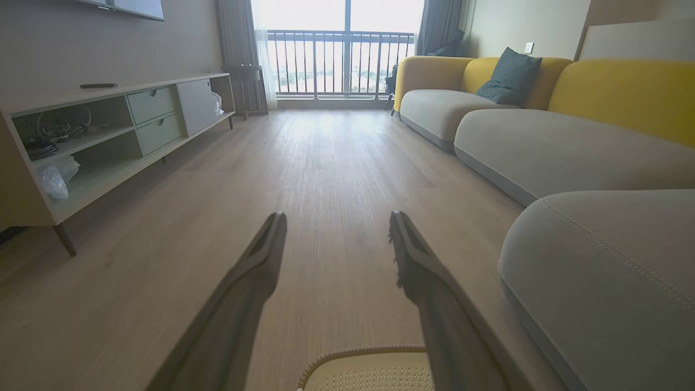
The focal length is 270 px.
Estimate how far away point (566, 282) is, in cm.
48.2
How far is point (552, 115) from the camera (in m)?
1.334
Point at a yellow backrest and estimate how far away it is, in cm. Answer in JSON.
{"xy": [633, 94], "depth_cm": 113.1}
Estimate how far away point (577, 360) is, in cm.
44.7
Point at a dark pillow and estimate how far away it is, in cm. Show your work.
Position in the image: (505, 90)
Edge pixels: (498, 103), (519, 54)
Apparent size = sqrt((519 - 498)^2 + (103 - 54)^2) = 53 px
Actual size ≈ 35.9 cm
Depth = focal length * actual size / apparent size = 270 * 35.9 / 53 = 182.9 cm
